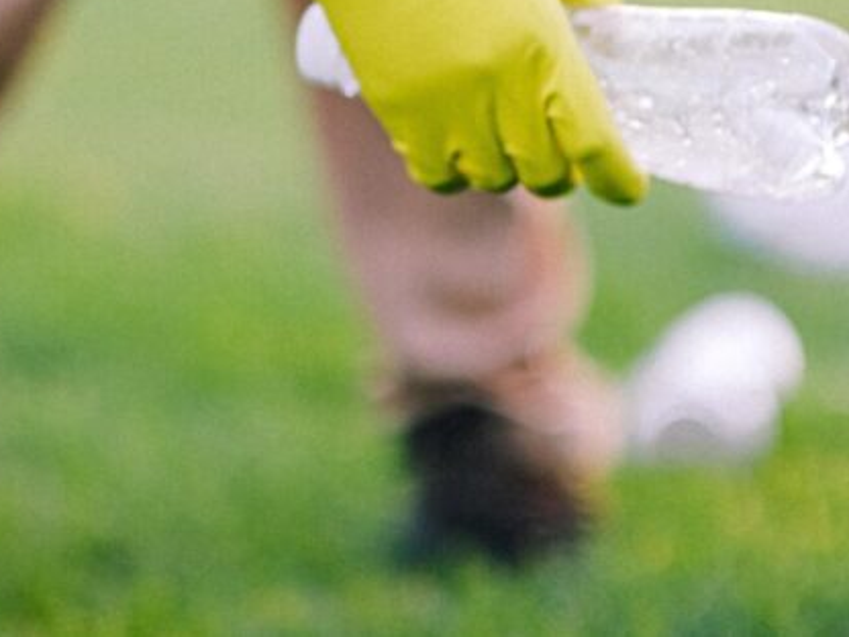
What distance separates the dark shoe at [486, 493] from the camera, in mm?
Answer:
roughly 1738 mm
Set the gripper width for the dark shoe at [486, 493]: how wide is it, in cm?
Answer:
roughly 10.2 cm
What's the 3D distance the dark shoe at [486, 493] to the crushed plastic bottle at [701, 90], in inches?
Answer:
roughly 20.2 in
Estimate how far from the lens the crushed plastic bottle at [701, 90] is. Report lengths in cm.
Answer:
roughly 128.3 cm
